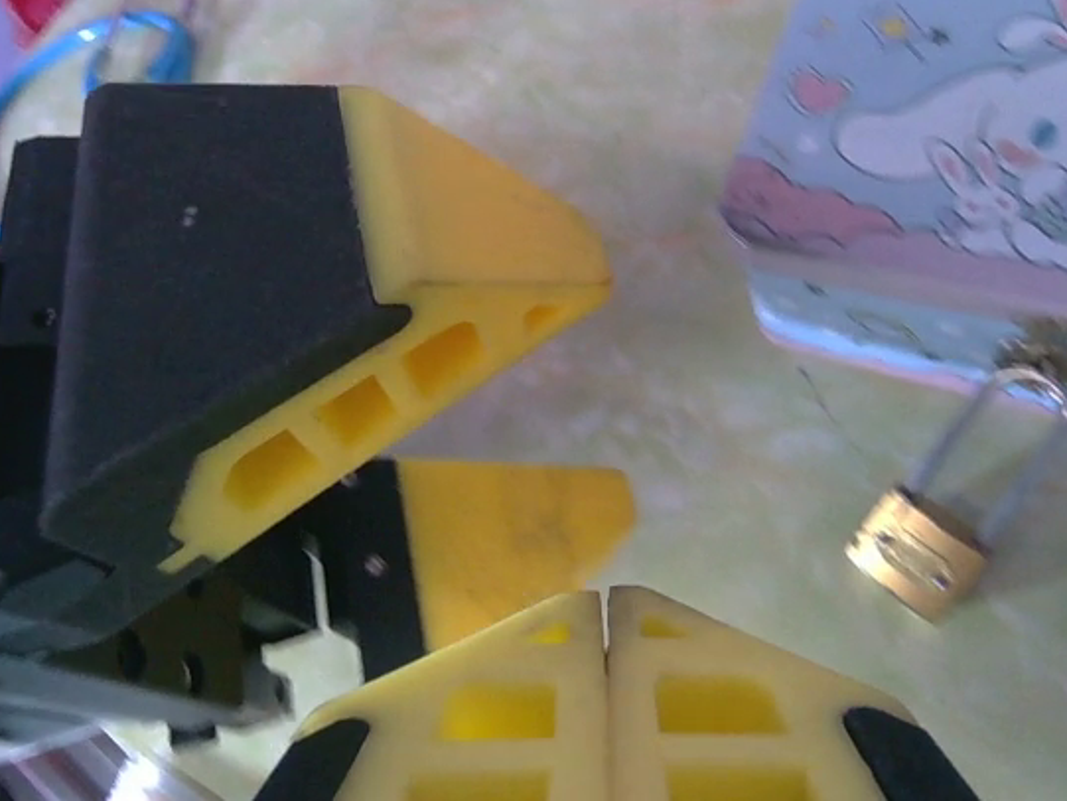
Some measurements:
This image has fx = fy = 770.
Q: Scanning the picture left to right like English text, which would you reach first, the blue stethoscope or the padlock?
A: the blue stethoscope
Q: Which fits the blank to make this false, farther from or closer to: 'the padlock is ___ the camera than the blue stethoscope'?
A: farther from
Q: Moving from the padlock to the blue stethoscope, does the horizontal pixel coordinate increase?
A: no
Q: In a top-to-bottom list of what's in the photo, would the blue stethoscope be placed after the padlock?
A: no
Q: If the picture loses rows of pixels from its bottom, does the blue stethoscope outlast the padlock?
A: yes
